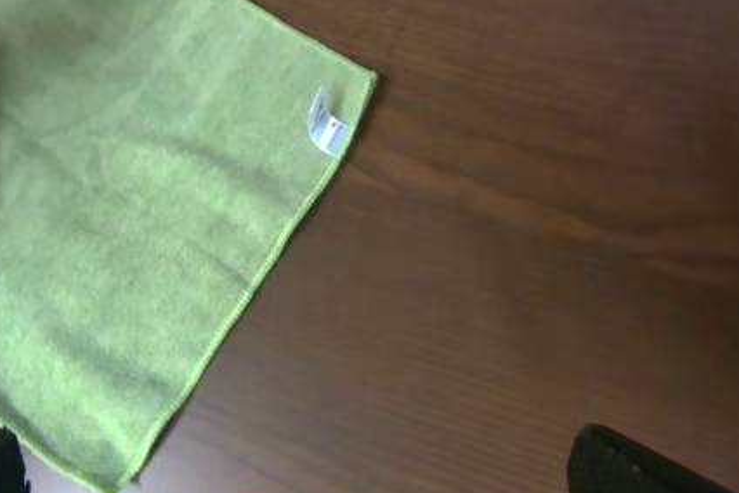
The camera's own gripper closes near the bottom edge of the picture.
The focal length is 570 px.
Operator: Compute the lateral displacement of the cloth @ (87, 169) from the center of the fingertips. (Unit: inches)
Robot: left: 5.1 inches
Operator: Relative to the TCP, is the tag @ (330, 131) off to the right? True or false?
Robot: true
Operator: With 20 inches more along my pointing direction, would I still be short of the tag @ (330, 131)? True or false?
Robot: false
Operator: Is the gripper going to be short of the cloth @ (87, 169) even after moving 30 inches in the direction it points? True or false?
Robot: false
